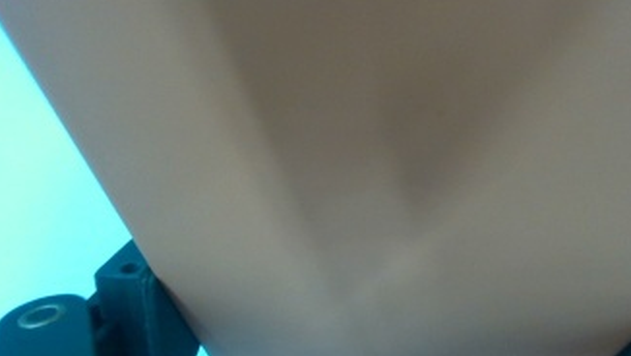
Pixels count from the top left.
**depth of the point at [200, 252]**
2.6 in

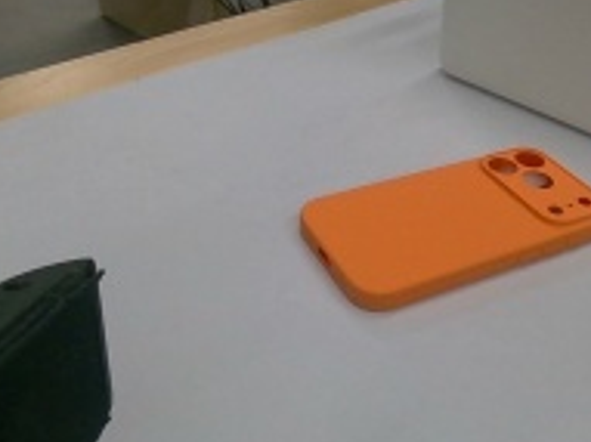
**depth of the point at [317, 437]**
9.3 in

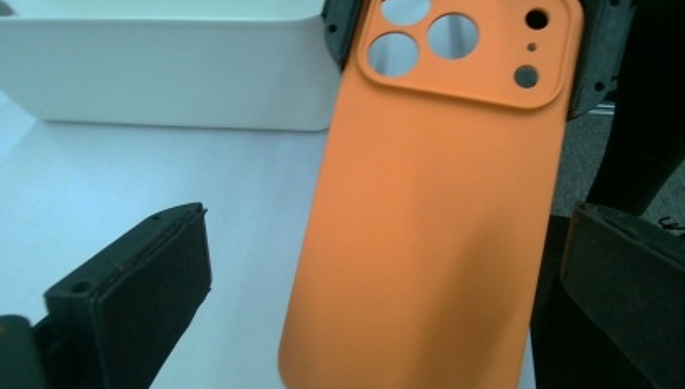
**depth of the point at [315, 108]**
9.8 in

